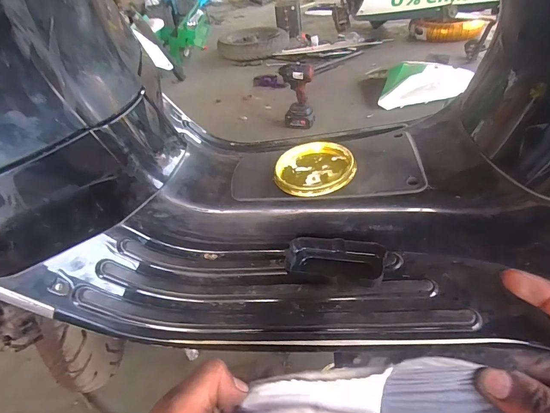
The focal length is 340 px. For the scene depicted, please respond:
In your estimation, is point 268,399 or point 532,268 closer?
point 268,399

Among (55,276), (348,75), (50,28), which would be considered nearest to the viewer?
(50,28)

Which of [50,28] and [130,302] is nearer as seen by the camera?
[50,28]

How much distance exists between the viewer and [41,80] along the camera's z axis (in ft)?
1.096

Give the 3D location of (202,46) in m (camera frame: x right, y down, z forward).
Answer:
(-0.447, -1.002, 2.165)

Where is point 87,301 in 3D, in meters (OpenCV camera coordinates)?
(-0.189, 0.096, 0.360)

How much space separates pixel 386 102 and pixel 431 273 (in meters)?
1.214

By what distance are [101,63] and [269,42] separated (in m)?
1.879

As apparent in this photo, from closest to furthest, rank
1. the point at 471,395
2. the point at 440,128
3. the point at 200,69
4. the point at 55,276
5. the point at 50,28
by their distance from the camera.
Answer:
the point at 471,395 → the point at 50,28 → the point at 55,276 → the point at 440,128 → the point at 200,69

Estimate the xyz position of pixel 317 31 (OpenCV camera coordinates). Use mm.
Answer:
(305, -1212, 2326)

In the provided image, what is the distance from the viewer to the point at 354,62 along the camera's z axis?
1841 mm

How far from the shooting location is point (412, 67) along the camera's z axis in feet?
4.684

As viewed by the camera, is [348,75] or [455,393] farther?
[348,75]

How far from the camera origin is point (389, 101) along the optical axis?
1.407 meters

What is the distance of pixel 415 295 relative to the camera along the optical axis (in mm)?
343

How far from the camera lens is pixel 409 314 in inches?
12.83

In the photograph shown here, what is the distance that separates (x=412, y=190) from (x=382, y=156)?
0.067 metres

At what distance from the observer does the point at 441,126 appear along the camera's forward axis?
1.396 feet

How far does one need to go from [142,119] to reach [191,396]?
0.365m

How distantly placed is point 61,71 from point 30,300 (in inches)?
8.40

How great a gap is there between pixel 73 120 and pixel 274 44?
6.306ft

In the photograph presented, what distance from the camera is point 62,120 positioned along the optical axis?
34.3 centimetres

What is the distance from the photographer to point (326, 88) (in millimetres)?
1681
